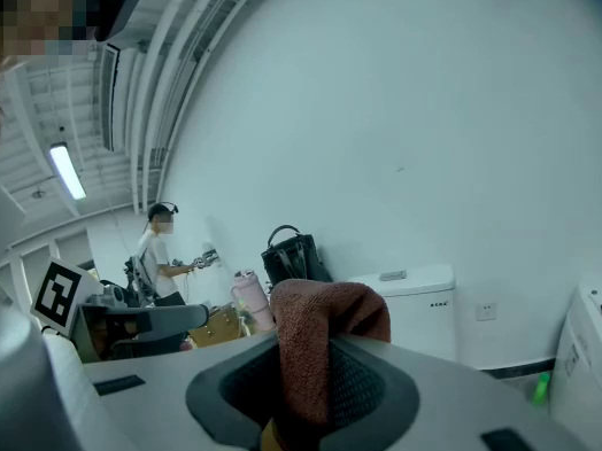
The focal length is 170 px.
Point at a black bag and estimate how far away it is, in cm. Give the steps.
Location: (293, 257)
Edge pixels: (262, 257), (317, 252)
Span in the image = √((317 − 262)² + (257 − 252)²) = 55 px
Actual span ≈ 23.4 cm
Depth = focal length × actual span / span in the image = 170 × 23.4 / 55 = 72.3 cm
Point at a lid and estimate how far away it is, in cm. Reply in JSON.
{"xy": [434, 278], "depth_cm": 40.9}
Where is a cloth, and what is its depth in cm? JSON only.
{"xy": [311, 311], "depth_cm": 9.6}
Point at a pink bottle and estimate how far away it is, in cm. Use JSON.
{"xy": [247, 288], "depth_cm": 63.8}
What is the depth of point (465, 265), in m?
0.481
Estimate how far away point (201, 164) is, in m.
1.358
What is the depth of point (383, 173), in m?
0.584
